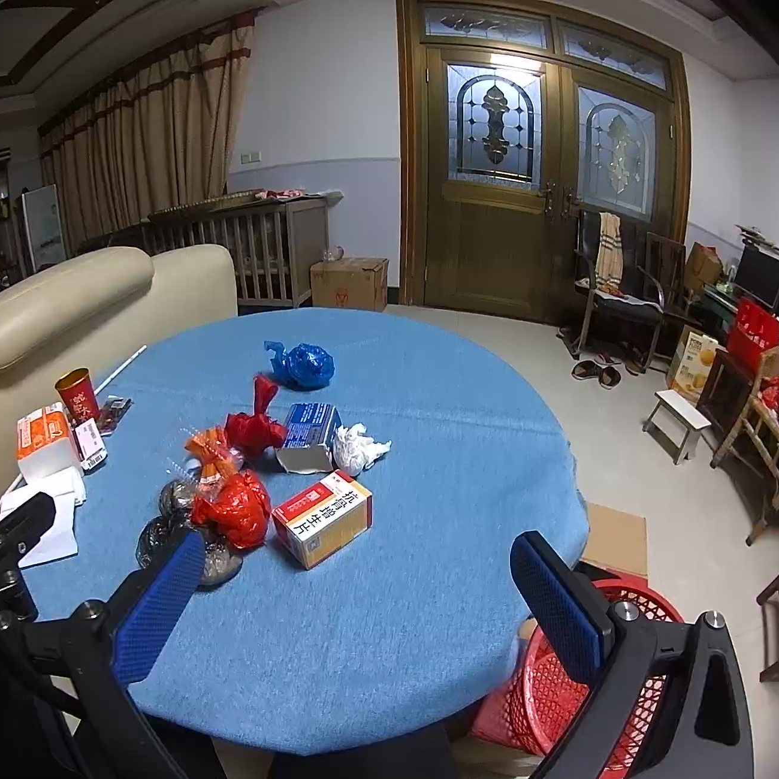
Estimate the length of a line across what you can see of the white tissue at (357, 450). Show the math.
Real span ~ 5.5 cm
Opposite edges: (334, 437), (375, 461)
Span in the image = sqrt((375 - 334)**2 + (461 - 437)**2) = 48 px
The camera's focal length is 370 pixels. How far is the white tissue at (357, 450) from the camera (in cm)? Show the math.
Distance = focal length * real span / span in the image = 370 * 5.5 / 48 = 42.4 cm
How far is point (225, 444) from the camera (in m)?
0.393
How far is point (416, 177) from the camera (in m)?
2.140
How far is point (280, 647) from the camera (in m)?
0.254
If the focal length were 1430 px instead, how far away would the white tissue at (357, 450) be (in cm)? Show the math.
Distance = focal length * real span / span in the image = 1430 * 5.5 / 48 = 163.9 cm
